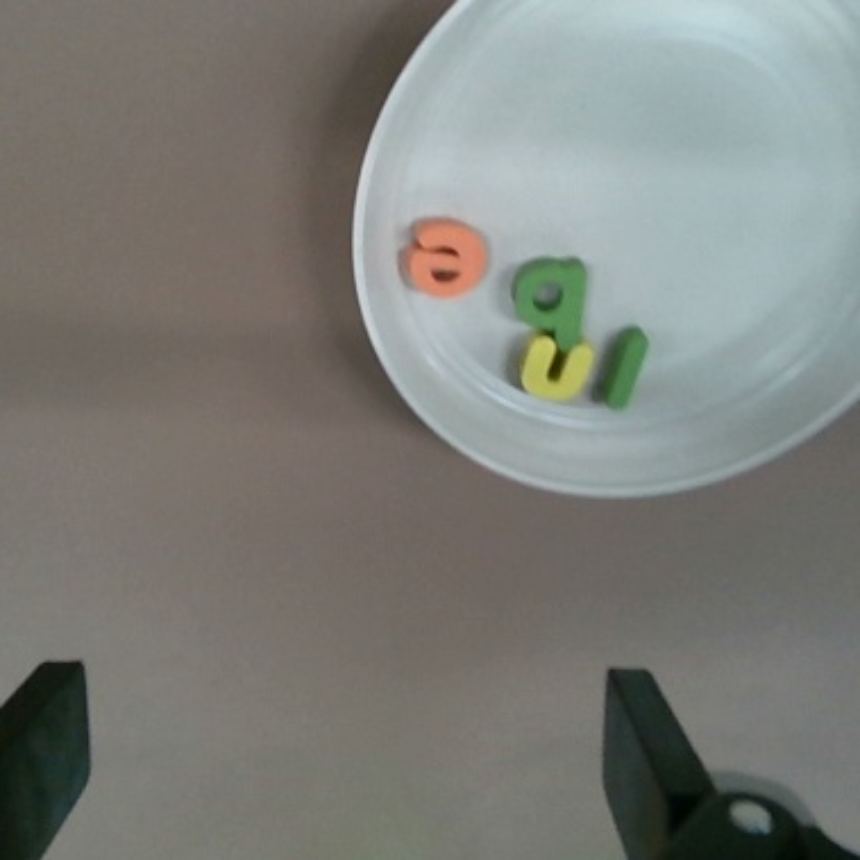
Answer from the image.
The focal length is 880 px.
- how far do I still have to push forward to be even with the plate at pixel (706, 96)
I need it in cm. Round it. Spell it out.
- Thirteen centimetres.
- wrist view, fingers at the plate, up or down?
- Up.
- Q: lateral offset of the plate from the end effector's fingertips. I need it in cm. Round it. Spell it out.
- Right: eleven centimetres.
